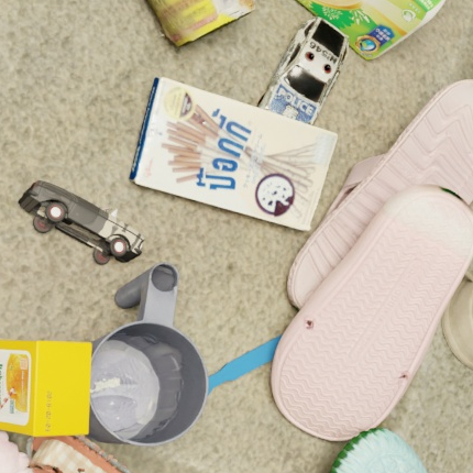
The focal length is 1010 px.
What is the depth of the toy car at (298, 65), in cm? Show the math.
Edges: (332, 24), (283, 116)
Real size ≈ 8.4 cm
Size in pixels = √((332 - 283)² + (116 - 24)²) = 104 px
Distance = focal length × real size / size in pixels = 1010 × 8.4 / 104 = 81.6 cm
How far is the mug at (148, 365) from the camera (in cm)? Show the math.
Edges: (156, 264), (148, 445)
Real size ≈ 12.7 cm
Size in pixels = √((156 - 148)² + (445 - 264)²) = 181 px
Distance = focal length × real size / size in pixels = 1010 × 12.7 / 181 = 70.9 cm
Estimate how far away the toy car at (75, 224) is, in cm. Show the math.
Edges: (22, 193), (138, 256)
Real size ≈ 9.6 cm
Size in pixels = √((138 - 22)² + (256 - 193)²) = 132 px
Distance = focal length × real size / size in pixels = 1010 × 9.6 / 132 = 73.5 cm
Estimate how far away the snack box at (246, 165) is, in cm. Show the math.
Edges: (141, 128), (324, 182)
Real size ≈ 14.8 cm
Size in pixels = √((324 - 141)² + (182 - 128)²) = 191 px
Distance = focal length × real size / size in pixels = 1010 × 14.8 / 191 = 78.3 cm
